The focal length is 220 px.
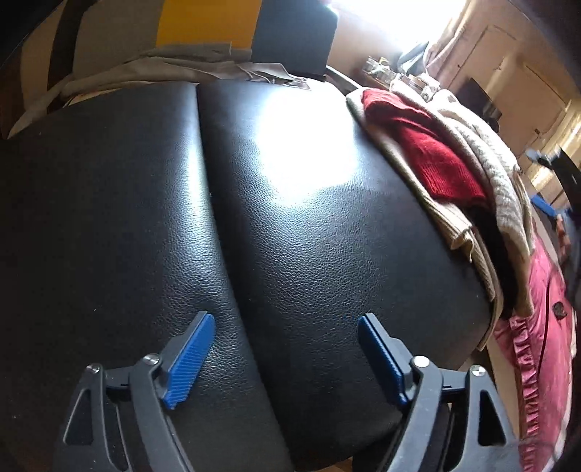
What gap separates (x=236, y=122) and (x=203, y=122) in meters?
0.042

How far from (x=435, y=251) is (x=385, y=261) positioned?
0.313ft

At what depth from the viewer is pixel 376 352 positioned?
0.090 m

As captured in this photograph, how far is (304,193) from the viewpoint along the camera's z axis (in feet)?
0.659

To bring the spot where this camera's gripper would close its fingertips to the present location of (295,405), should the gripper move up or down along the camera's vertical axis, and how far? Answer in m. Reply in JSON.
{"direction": "down", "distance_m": 0.057}

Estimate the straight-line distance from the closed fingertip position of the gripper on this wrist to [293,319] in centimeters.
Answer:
1.4

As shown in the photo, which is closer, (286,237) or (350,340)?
(350,340)

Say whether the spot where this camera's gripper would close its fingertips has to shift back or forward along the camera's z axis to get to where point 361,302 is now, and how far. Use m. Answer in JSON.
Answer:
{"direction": "forward", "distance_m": 0.030}

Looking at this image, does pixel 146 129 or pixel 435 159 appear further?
pixel 435 159

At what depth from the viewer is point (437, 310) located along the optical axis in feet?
0.583

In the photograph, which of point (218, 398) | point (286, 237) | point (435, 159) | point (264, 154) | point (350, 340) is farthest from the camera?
point (435, 159)

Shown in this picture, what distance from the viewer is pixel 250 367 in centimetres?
12.0

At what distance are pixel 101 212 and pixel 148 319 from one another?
0.330ft

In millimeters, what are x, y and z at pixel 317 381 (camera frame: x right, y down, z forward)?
(20, 81, 122)

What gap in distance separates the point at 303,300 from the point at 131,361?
0.118m

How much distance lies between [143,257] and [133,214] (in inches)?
1.65

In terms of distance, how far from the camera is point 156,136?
0.195 metres

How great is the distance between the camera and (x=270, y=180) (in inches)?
7.74

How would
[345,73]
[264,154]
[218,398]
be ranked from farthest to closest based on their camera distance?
[345,73] → [264,154] → [218,398]

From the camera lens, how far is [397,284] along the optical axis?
0.589 ft

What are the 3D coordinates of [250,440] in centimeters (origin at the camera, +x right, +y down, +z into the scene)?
(-2.0, 10.6, 9.2)

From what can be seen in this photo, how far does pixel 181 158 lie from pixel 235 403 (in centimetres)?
20.5

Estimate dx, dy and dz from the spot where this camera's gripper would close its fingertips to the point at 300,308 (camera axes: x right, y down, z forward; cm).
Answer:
(1.0, 0.3, 1.4)

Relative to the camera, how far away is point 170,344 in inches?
3.28

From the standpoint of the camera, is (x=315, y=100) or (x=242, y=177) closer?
(x=242, y=177)

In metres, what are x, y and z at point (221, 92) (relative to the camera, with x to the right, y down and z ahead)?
(-0.107, -0.267, 0.292)

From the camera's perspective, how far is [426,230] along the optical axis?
0.238m
